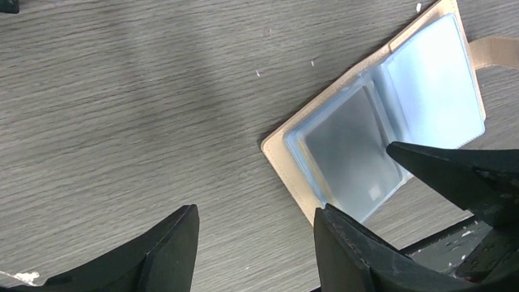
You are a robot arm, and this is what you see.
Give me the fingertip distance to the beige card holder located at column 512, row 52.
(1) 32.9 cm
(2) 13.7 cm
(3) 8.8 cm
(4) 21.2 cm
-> (4)
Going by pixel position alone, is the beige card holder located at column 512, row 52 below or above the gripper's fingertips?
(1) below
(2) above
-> (2)
